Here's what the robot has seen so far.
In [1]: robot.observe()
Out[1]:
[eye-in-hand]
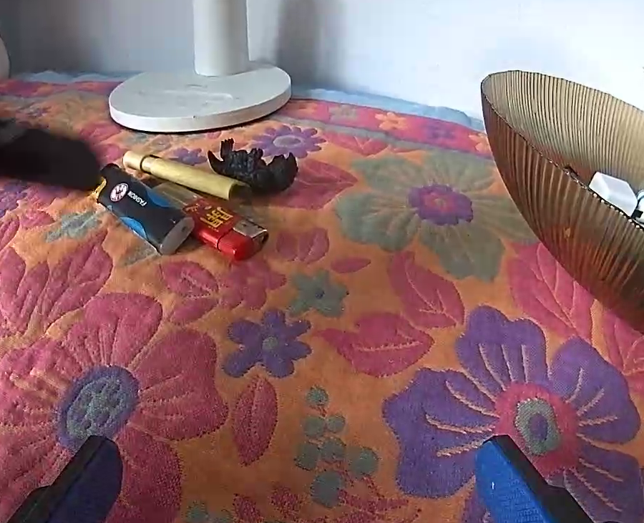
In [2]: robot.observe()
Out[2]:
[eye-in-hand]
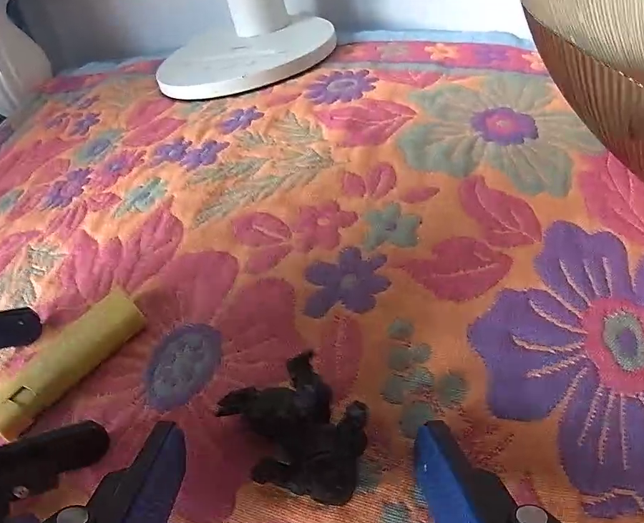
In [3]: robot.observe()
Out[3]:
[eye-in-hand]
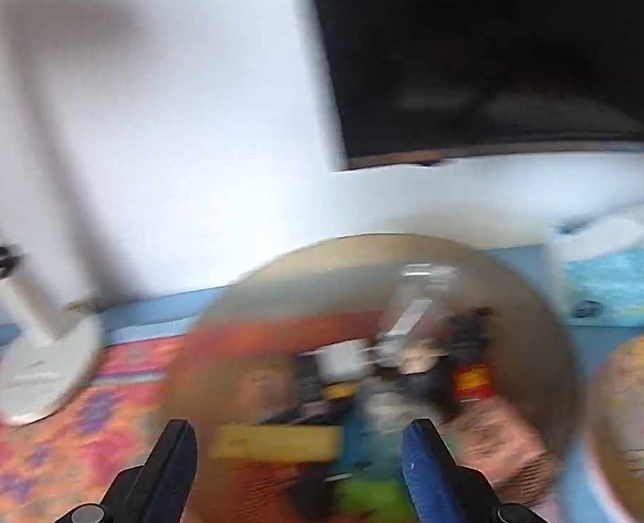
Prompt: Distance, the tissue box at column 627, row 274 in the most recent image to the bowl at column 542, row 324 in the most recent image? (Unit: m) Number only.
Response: 0.128

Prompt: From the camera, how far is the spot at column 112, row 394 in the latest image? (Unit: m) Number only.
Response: 0.369

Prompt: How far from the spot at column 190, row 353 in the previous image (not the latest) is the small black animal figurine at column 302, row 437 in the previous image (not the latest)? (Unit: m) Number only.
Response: 0.060

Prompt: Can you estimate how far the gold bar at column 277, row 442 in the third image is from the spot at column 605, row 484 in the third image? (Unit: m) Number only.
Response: 0.216

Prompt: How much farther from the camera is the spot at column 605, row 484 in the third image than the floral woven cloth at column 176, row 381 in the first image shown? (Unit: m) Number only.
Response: 0.053

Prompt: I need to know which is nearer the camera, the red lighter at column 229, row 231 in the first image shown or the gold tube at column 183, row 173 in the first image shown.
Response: red lighter

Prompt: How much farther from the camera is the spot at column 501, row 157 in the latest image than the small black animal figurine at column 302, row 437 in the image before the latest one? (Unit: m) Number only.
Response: 0.269

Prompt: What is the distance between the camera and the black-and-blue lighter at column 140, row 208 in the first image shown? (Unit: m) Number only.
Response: 0.207

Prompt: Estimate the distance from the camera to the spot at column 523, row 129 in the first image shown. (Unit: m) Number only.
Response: 0.283

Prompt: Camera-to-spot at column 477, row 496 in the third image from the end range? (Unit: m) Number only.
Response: 0.122

